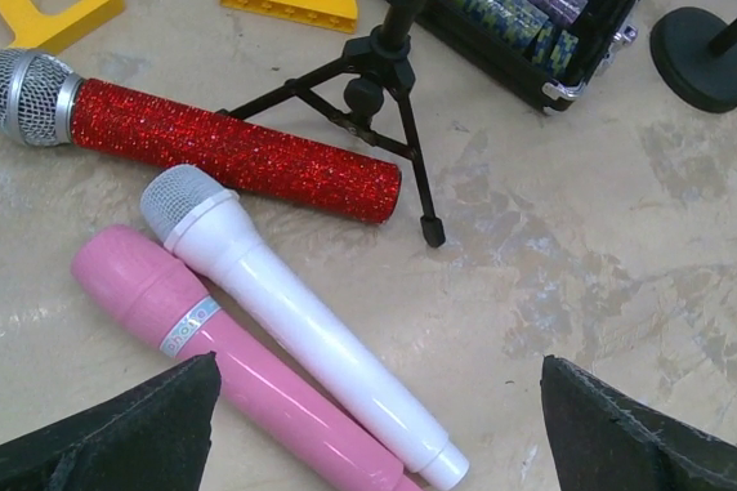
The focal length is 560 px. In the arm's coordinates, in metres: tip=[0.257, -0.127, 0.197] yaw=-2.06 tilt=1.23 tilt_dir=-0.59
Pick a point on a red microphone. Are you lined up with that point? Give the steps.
Red microphone: at (53, 108)
Going straight down, the gripper lands at: (307, 428)
Offset right in the image: about -0.144 m
Offset up in the image: about 0.154 m
Image right, in the arm's axes = (cos(yaw), sin(yaw)) = (cos(-2.06), sin(-2.06)) = (-0.470, -0.883)
Image up, in the arm's axes = (-sin(yaw), cos(yaw)) = (0.883, -0.470)
Move = offset right * image right + offset up * image up = -0.144 * (-0.470, -0.883) + 0.154 * (0.883, -0.470) = (0.204, 0.055) m
Goal = tip + move = (0.257, -0.127) + (0.204, 0.055) = (0.461, -0.072) m
Distance to move = sqrt(0.204^2 + 0.055^2) = 0.211 m
Lined up (within 0.02 m)? 0.211 >= 0.02, so no
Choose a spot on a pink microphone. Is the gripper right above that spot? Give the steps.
Pink microphone: at (137, 280)
Going straight down, the gripper lands at: (307, 428)
Offset right in the image: about -0.090 m
Offset up in the image: about 0.067 m
Image right, in the arm's axes = (cos(yaw), sin(yaw)) = (cos(-2.06), sin(-2.06)) = (-0.470, -0.883)
Image up, in the arm's axes = (-sin(yaw), cos(yaw)) = (0.883, -0.470)
Move = offset right * image right + offset up * image up = -0.090 * (-0.470, -0.883) + 0.067 * (0.883, -0.470) = (0.101, 0.048) m
Goal = tip + move = (0.257, -0.127) + (0.101, 0.048) = (0.358, -0.079) m
Distance to move = sqrt(0.101^2 + 0.048^2) = 0.112 m
Lined up (within 0.02 m)? 0.112 >= 0.02, so no
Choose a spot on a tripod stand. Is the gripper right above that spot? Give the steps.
Tripod stand: at (371, 59)
Going straight down, the gripper lands at: (307, 428)
Offset right in the image: about 0.013 m
Offset up in the image: about 0.184 m
Image right, in the arm's axes = (cos(yaw), sin(yaw)) = (cos(-2.06), sin(-2.06)) = (-0.470, -0.883)
Image up, in the arm's axes = (-sin(yaw), cos(yaw)) = (0.883, -0.470)
Move = offset right * image right + offset up * image up = 0.013 * (-0.470, -0.883) + 0.184 * (0.883, -0.470) = (0.156, -0.098) m
Goal = tip + move = (0.257, -0.127) + (0.156, -0.098) = (0.413, -0.225) m
Distance to move = sqrt(0.156^2 + (-0.098)^2) = 0.184 m
Lined up (within 0.02 m)? 0.184 >= 0.02, so no
